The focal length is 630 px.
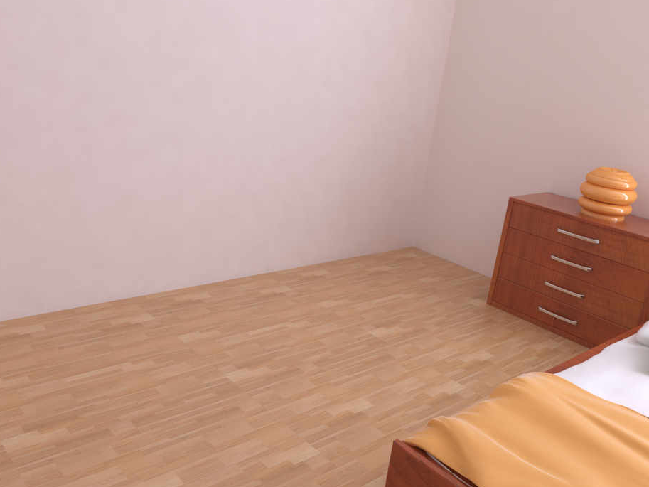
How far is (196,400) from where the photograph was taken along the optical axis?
7.45ft

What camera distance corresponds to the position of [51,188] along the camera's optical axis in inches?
103

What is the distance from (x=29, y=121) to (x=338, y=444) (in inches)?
67.4

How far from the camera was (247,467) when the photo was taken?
1.96 m

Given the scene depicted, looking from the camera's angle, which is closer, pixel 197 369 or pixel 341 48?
pixel 197 369

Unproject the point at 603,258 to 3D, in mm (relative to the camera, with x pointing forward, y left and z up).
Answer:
(3053, -1338, -71)

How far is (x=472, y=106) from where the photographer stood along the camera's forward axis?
156 inches

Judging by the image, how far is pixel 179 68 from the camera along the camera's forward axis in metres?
2.83

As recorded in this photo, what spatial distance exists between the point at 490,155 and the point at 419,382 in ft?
5.98

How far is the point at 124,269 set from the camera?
2.96m

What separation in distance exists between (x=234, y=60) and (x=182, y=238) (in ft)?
2.98

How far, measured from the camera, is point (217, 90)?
3.00m

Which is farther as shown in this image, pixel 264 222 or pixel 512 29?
pixel 512 29

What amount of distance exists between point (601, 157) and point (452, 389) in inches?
65.0

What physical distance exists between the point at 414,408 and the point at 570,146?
1.91 meters

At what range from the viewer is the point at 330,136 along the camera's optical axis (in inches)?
141

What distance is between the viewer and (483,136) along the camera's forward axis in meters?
3.92

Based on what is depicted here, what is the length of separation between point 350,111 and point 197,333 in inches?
63.3

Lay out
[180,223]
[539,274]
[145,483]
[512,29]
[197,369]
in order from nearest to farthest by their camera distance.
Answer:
[145,483] → [197,369] → [180,223] → [539,274] → [512,29]

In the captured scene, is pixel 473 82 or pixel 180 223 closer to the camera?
pixel 180 223

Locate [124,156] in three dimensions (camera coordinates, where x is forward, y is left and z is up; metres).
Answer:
(2.79, 0.89, 0.39)

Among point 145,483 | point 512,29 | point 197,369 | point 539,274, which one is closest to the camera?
point 145,483

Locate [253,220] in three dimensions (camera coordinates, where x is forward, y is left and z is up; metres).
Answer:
(3.40, 0.38, 0.13)
